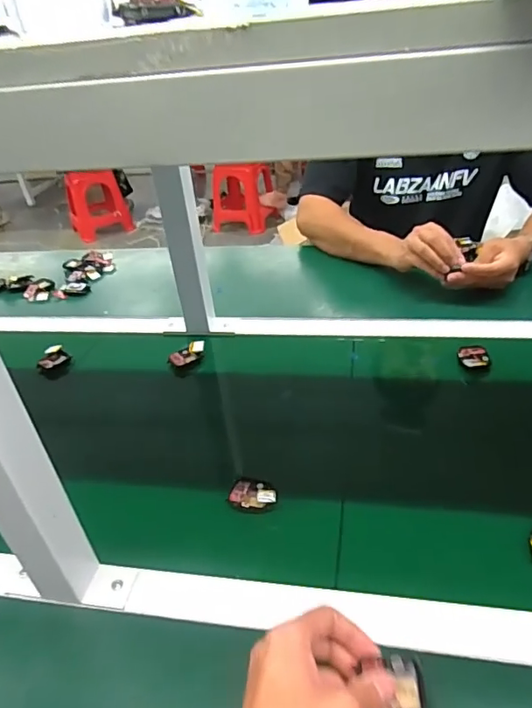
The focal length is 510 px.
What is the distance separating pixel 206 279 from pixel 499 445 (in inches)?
39.11

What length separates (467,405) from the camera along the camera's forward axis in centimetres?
138.8

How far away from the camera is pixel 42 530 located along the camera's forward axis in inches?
15.66

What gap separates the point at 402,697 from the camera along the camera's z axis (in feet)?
1.126

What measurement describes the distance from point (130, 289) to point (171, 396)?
0.248m

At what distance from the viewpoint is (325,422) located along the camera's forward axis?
3.601 ft

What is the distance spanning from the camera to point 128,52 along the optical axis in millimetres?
230

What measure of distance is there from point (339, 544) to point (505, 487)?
41.79 inches

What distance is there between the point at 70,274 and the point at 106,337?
27.4 centimetres

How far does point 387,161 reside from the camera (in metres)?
1.026

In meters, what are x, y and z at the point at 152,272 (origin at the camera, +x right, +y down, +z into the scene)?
(-0.227, -0.164, 1.029)

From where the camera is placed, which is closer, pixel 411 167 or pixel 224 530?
pixel 224 530

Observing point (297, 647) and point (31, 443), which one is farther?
point (31, 443)

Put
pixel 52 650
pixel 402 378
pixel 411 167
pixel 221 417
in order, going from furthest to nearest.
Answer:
pixel 402 378 → pixel 411 167 → pixel 221 417 → pixel 52 650

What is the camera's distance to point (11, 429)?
361mm

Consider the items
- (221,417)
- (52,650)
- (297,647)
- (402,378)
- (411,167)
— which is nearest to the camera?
(297,647)

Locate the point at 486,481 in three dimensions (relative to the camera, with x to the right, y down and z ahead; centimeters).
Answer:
(59.2, 34.2, 138.3)

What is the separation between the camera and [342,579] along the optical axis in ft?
1.510

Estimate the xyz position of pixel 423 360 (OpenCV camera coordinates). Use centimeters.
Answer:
(37.8, 1.6, 123.0)

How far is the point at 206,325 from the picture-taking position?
0.789 m

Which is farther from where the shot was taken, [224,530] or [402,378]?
[402,378]

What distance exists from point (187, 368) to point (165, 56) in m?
0.536

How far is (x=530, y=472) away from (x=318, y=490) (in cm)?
61.7
